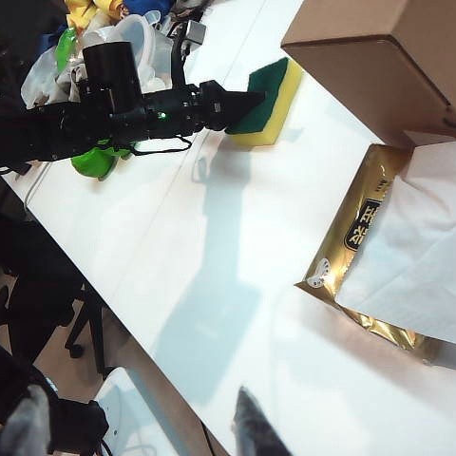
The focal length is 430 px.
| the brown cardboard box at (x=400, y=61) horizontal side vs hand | right |
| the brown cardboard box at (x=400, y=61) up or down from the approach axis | up |
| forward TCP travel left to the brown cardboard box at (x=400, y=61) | 183 millimeters |
